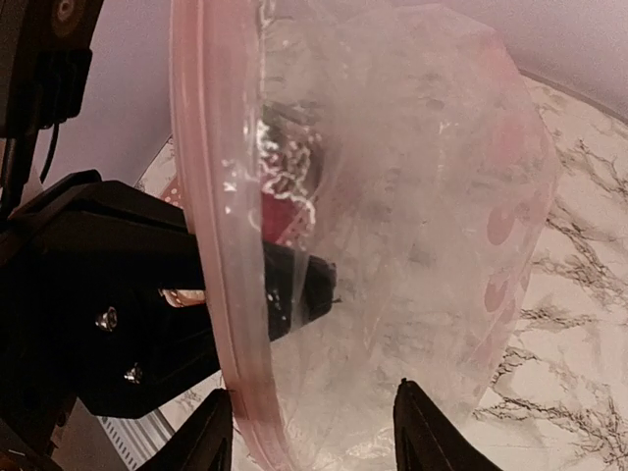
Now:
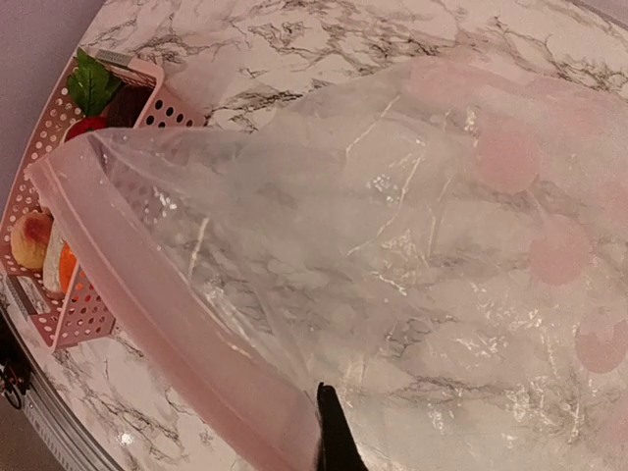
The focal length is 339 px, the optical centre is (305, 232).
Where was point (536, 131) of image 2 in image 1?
[600, 231]
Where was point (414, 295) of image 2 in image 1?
[510, 338]
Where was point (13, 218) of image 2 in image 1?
hidden
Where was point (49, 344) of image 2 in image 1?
hidden
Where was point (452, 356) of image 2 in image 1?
[531, 385]
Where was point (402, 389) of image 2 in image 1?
[494, 407]
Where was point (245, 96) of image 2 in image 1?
[396, 173]
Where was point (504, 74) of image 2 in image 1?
[583, 186]
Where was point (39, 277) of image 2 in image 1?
hidden
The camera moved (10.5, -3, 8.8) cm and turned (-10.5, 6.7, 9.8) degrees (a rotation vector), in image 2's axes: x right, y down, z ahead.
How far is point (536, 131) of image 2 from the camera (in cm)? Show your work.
Same point in image 1: (600, 231)
Lens distortion: too large to triangulate
Estimated depth ≈ 22.2 cm
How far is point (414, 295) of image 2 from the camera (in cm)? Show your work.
Same point in image 1: (510, 338)
Lens distortion: too large to triangulate
Estimated depth ≈ 24.0 cm
